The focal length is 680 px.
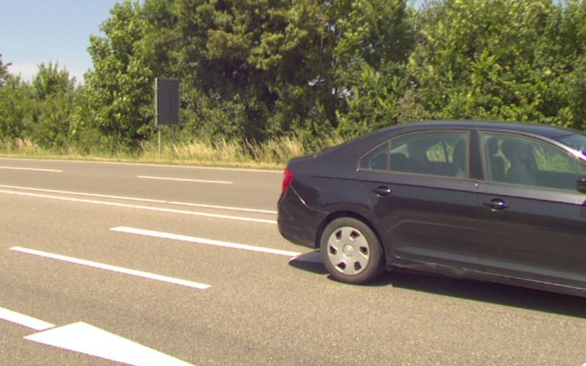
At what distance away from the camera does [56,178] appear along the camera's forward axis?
56.5 feet

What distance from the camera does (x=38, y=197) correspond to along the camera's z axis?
12.9m

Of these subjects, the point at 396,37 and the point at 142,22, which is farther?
the point at 142,22

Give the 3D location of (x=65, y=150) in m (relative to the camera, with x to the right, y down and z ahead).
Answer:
(-10.88, -1.44, 31.67)

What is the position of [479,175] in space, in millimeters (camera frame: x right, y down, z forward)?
(1420, -71, 5609)

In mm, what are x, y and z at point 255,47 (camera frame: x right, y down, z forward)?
(-1353, -4723, 24414)

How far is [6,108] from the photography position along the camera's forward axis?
34.9m

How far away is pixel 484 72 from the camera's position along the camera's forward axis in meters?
21.0

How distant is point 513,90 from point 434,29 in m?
4.27

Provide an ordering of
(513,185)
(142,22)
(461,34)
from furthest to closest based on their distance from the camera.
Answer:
(142,22), (461,34), (513,185)

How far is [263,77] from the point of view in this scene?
25.0 m

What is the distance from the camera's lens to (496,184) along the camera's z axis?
5635 mm

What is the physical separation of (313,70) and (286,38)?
1.94 m

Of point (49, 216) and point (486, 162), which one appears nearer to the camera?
point (486, 162)

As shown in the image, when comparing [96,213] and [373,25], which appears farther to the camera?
[373,25]

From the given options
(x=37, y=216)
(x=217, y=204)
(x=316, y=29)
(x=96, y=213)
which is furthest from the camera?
(x=316, y=29)

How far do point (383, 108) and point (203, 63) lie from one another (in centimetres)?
772

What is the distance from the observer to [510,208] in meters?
5.60

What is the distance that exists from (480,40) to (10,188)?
1440 centimetres

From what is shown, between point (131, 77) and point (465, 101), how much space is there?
577 inches

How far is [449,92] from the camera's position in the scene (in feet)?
69.5

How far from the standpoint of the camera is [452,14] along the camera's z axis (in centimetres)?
2187

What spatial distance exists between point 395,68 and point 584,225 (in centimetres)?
1765
